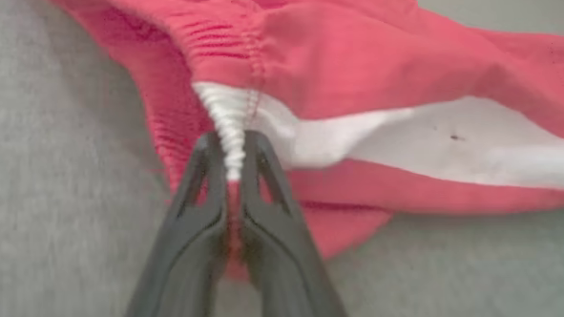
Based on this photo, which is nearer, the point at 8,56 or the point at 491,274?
the point at 8,56

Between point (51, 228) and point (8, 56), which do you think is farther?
point (8, 56)

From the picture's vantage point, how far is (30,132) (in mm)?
141

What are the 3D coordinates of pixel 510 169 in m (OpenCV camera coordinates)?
(0.091, 0.004, 0.199)

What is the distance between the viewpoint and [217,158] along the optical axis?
9.3 centimetres

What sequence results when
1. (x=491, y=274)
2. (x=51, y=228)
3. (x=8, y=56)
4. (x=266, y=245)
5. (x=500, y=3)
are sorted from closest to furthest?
(x=266, y=245) < (x=51, y=228) < (x=8, y=56) < (x=491, y=274) < (x=500, y=3)

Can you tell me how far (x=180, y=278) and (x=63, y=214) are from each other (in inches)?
3.12

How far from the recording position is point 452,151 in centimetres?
18.6

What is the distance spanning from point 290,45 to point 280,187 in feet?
0.213

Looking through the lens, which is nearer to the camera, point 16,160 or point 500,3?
point 16,160

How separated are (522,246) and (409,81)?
0.094 m

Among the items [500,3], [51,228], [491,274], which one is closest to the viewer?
[51,228]

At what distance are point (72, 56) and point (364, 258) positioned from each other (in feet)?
0.422

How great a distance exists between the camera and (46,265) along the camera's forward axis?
0.402ft

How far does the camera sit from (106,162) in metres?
0.147

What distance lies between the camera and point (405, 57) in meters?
0.161

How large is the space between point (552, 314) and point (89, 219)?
6.85 inches

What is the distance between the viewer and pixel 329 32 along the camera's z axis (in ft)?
0.502

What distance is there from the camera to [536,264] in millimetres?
204

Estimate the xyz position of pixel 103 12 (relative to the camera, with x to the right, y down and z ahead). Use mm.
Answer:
(-61, -49, 149)

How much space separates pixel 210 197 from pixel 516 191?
0.506 feet

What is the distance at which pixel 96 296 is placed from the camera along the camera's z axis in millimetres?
124

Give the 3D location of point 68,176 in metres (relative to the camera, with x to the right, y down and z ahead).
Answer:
(-0.066, 0.006, 0.139)
